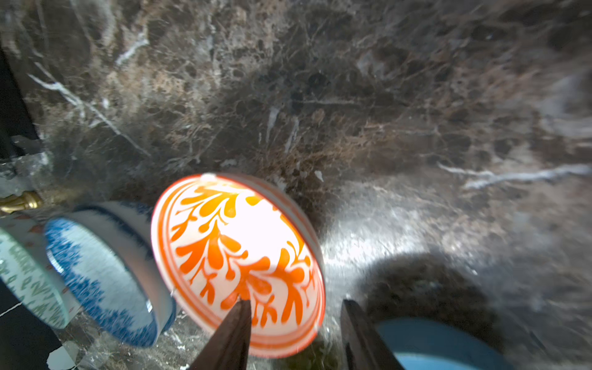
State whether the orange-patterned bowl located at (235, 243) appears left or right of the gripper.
left
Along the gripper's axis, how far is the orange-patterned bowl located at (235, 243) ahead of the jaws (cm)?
7.0
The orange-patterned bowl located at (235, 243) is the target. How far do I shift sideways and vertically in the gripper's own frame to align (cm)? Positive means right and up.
[-4.8, -2.4]
